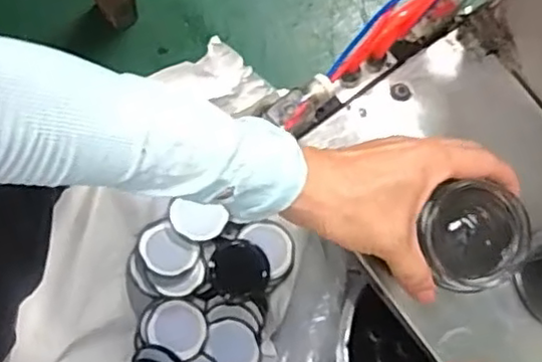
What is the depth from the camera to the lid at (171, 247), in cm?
68.7
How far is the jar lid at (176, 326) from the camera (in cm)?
69.0
